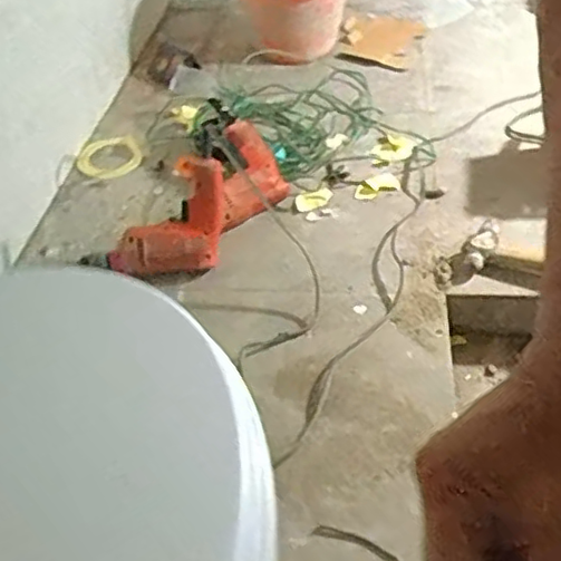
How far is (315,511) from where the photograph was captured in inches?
32.52

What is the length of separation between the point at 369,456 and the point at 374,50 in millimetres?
1008

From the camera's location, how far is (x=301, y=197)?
119.9cm

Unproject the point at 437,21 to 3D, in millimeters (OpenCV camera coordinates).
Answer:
(369, -608, 1642)

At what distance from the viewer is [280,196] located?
1188mm

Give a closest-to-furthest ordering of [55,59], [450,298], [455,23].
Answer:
1. [450,298]
2. [55,59]
3. [455,23]

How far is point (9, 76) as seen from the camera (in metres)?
1.156

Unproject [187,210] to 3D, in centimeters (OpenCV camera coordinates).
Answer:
(-14.0, -10.7, 108.1)

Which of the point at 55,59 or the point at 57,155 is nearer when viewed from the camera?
the point at 55,59

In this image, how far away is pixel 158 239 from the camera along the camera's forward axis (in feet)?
3.484

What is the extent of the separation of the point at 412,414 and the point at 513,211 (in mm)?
436

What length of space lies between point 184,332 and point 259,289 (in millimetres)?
488

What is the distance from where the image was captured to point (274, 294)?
1073 mm

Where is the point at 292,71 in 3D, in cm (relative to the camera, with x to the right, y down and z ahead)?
(2.6, -44.5, 150.4)

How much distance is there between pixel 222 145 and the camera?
4.051 ft

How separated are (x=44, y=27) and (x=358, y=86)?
2.002 ft

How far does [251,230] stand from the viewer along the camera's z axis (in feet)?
3.771

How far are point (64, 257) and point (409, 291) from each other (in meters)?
0.542

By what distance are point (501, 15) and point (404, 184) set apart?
700 mm

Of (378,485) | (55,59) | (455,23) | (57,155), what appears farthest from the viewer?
(455,23)

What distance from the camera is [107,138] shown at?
136.1 centimetres

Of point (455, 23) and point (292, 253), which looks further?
point (455, 23)

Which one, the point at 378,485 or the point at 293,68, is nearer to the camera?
the point at 378,485
